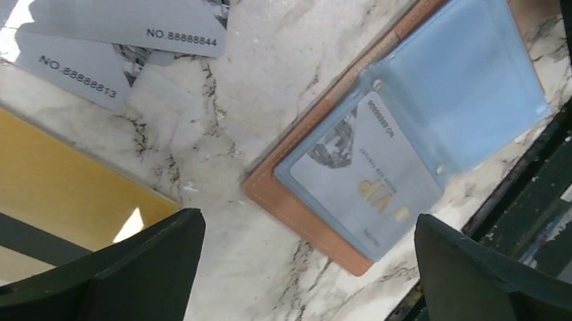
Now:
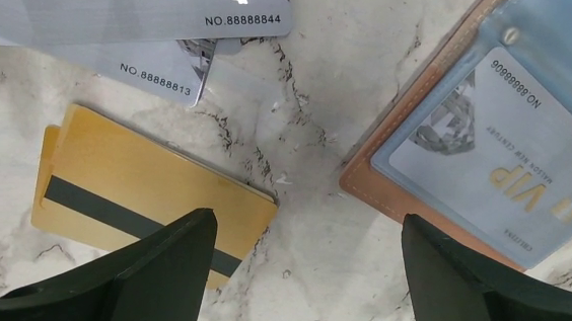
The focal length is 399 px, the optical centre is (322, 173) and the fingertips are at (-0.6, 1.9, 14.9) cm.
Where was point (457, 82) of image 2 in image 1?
[345, 113]
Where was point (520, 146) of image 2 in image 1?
[380, 164]
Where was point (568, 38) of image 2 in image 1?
[411, 92]
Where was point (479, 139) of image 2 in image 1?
[354, 157]
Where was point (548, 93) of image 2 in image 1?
[398, 128]
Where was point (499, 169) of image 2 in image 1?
[365, 181]
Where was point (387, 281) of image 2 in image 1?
[269, 282]
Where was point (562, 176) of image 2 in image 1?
[402, 188]
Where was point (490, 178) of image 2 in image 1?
[358, 188]
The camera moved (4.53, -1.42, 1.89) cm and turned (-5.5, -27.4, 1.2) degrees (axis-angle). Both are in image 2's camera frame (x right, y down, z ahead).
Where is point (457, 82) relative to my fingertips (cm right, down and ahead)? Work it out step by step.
Match in image 1: (345, 113)
Lens distortion: small
Corrected for the turn = (345, 113) rotated by (5.5, 27.4, -1.2) degrees = (560, 56)
Parallax in x = 560 − 457 = 103 px
Pixels from centre = 560 − 322 = 238 px
Depth = (focal length × move right − pixels from centre × move ahead) / parallax = (399 × 4.53 − 238 × 1.89) / 103 = (1807.47 − 449.82) / 103 = 1357.65 / 103 = 13.2 cm
Right of the camera = (x − centre x) × depth / focal length = (457 − 322) × 13.2 / 399 = 4.5 cm
Down from the camera = (y − centre y) × depth / focal length = (82 − 173) × 13.2 / 399 = -3.0 cm
Offset = (right, down, depth) − fingertips = (4.5, -3.0, 13.2) − (-0.6, 1.9, 14.9) = (5.1, -4.9, -1.7) cm
Is that point where the fingertips would close? no
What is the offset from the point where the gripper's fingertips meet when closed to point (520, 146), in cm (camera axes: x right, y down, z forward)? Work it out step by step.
Match in image 1: (380, 164)
Lens distortion: small
Corrected for the turn = (380, 164) rotated by (5.5, 27.4, -1.2) degrees = (609, 115)
Parallax in x = 609 − 520 = 89 px
Pixels from centre = 609 − 322 = 287 px
Depth = (focal length × move right − pixels from centre × move ahead) / parallax = (399 × 4.53 − 287 × 1.89) / 89 = (1807.47 − 542.43) / 89 = 1265.04 / 89 = 14.2 cm
Right of the camera = (x − centre x) × depth / focal length = (520 − 322) × 14.2 / 399 = 7.0 cm
Down from the camera = (y − centre y) × depth / focal length = (146 − 173) × 14.2 / 399 = -1.0 cm
Offset = (right, down, depth) − fingertips = (7.0, -1.0, 14.2) − (-0.6, 1.9, 14.9) = (7.6, -2.9, -0.7) cm
Is that point where the fingertips would close? no
